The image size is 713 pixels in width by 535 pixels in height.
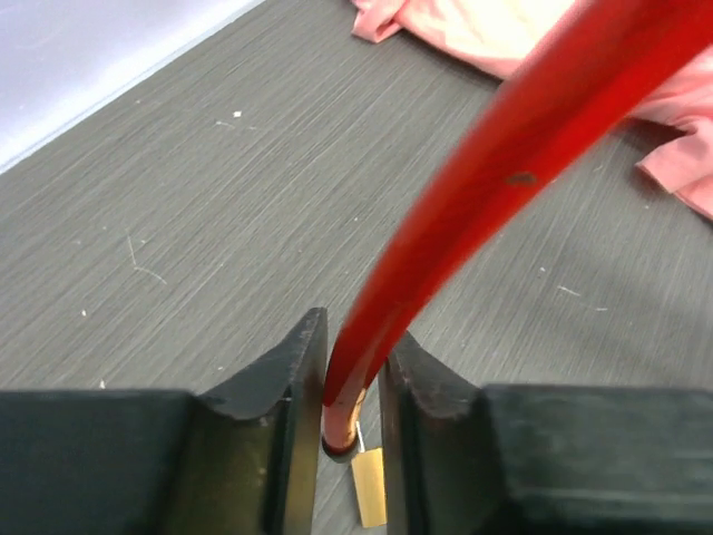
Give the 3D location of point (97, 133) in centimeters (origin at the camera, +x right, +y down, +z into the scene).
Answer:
(-23.4, -12.3, 39.1)

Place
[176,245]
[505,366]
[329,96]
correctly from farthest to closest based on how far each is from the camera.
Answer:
[329,96], [176,245], [505,366]

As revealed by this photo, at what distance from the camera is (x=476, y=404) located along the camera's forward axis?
0.042 metres

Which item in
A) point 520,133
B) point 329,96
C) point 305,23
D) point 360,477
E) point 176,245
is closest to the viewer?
point 520,133

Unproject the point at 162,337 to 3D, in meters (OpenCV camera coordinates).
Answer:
(-0.135, 0.047, 0.301)

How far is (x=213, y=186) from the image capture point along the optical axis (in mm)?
367

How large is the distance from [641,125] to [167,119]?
45.7cm

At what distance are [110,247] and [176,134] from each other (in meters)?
0.125

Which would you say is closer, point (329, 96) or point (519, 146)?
point (519, 146)

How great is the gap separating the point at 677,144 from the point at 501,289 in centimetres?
20.2

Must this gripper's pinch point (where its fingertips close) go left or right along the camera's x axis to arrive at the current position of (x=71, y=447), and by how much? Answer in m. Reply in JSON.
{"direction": "left", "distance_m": 0.019}

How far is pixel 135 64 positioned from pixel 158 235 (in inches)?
8.38

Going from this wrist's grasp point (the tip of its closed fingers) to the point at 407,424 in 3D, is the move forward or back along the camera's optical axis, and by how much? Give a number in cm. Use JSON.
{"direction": "back", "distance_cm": 7.1}

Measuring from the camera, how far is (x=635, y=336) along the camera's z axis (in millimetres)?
317

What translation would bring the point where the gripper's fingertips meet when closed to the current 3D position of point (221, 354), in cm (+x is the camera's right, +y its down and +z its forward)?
(-9.0, 4.1, 14.7)

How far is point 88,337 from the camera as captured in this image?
298 millimetres

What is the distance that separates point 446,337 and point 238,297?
0.152 meters

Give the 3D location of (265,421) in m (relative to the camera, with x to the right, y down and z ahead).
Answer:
(-0.012, 0.021, 0.059)

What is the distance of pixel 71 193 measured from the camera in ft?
1.171

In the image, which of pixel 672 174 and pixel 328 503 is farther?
pixel 672 174

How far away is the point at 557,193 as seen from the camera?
0.381 m

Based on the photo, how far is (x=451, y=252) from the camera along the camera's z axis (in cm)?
6.3

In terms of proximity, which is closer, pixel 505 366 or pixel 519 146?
pixel 519 146

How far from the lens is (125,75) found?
0.427 metres

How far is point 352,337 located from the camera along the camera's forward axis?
8.5 cm

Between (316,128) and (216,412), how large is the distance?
0.393 m

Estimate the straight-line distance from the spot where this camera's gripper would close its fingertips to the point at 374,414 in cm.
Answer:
15.3
